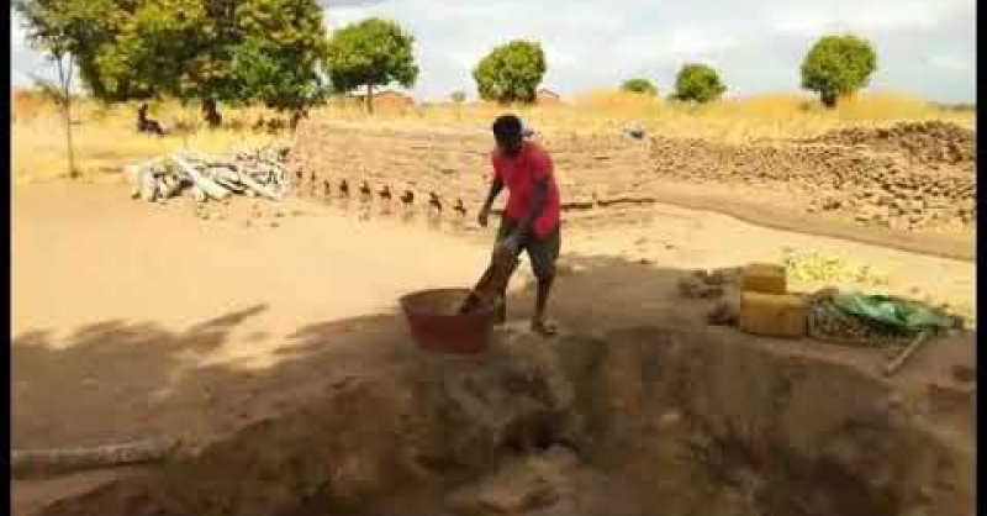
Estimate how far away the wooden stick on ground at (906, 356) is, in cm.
614.8
